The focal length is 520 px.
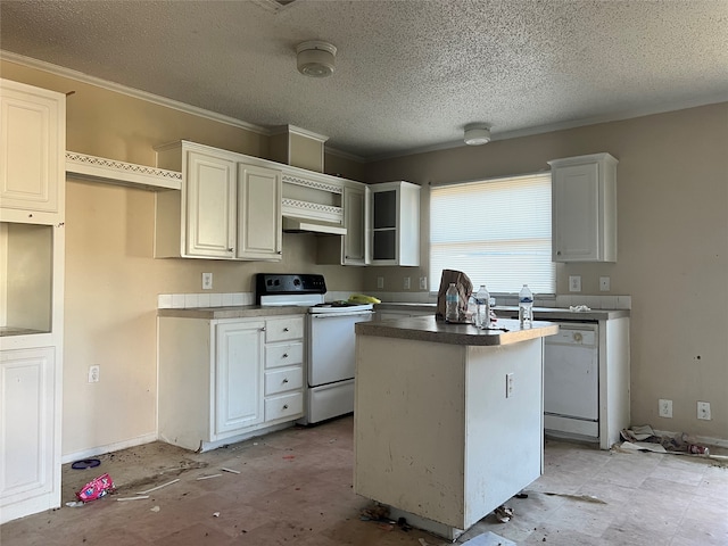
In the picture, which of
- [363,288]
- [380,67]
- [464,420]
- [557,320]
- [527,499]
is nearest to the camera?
[464,420]

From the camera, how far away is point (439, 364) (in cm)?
225

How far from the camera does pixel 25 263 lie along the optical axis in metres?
2.78

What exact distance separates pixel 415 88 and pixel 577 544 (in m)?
2.83

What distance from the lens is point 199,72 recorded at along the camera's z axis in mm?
3275

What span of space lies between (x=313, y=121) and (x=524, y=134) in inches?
73.5

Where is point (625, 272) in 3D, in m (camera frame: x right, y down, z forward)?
(2.03, 0.00, 4.00)

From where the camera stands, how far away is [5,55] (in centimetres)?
299

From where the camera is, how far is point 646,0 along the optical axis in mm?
2416

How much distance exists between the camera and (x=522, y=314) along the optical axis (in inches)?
108

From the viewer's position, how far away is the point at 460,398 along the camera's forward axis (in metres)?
2.19

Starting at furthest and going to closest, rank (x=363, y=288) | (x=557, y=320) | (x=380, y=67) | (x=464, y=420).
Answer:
(x=363, y=288) > (x=557, y=320) > (x=380, y=67) > (x=464, y=420)

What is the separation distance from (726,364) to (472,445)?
2.47 meters

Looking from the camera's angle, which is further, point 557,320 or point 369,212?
point 369,212

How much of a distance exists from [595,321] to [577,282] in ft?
2.26

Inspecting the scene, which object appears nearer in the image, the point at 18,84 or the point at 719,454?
the point at 18,84

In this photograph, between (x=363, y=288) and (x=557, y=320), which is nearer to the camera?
(x=557, y=320)

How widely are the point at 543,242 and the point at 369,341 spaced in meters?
2.57

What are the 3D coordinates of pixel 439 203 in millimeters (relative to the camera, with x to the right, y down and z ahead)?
(752, -695, 5129)

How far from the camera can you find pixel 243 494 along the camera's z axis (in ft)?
9.11

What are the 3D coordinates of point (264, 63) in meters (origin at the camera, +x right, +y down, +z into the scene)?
(-0.60, -1.28, 3.14)

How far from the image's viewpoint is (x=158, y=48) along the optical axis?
2.95 metres

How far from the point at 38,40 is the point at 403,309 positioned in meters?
3.27
